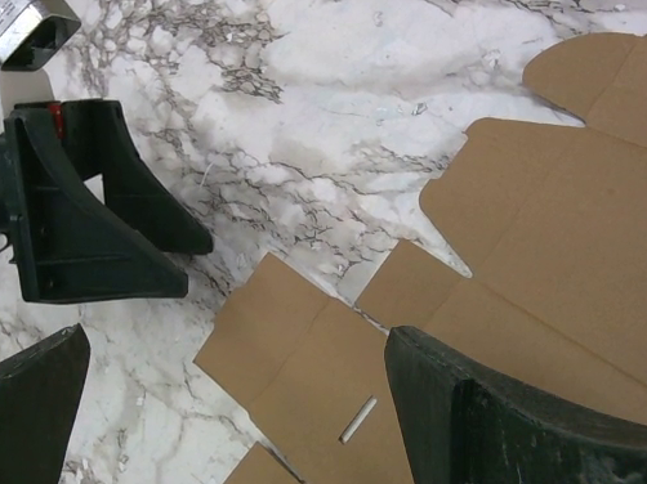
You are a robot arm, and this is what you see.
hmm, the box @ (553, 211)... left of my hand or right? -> Right
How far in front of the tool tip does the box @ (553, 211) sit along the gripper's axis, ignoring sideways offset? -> About 9.5 cm
